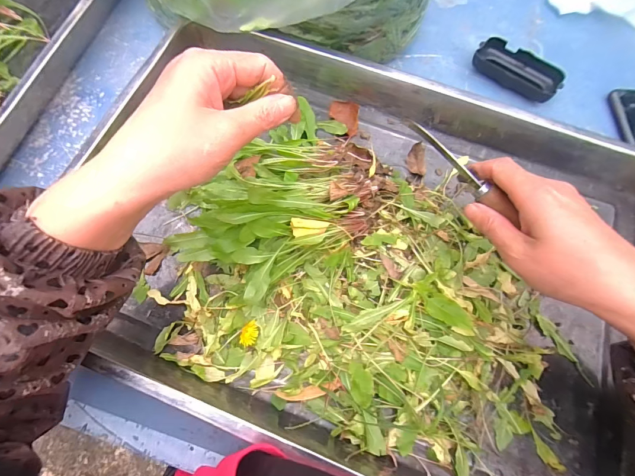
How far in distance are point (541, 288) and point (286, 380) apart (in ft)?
0.715

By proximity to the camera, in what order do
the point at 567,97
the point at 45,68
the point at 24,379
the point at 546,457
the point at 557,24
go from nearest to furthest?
the point at 24,379, the point at 546,457, the point at 45,68, the point at 567,97, the point at 557,24

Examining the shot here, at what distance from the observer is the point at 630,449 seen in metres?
0.279

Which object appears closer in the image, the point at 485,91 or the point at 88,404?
the point at 88,404

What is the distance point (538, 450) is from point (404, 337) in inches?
5.65

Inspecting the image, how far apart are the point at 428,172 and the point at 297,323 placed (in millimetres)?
227

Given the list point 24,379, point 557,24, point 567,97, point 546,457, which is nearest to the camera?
point 24,379

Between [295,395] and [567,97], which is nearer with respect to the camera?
[295,395]

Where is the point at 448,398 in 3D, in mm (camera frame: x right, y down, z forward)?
(118, 146, 305)

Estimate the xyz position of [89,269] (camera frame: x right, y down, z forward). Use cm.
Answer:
(-13.7, 1.9, 20.3)

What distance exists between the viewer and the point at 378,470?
0.901ft

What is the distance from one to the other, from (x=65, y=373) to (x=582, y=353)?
1.408 feet

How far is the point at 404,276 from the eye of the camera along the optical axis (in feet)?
1.063

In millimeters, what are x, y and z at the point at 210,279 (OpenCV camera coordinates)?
(-108, 42, 342)

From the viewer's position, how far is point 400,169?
1.277 feet

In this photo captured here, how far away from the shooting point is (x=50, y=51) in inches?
14.82

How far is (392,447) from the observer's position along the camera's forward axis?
0.934ft

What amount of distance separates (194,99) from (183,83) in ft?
0.036

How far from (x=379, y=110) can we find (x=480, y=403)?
32.8 cm

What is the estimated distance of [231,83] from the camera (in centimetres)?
20.6

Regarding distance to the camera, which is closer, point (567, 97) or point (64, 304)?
point (64, 304)

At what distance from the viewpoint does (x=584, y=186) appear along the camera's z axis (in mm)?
383

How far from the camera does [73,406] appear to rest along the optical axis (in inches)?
11.79
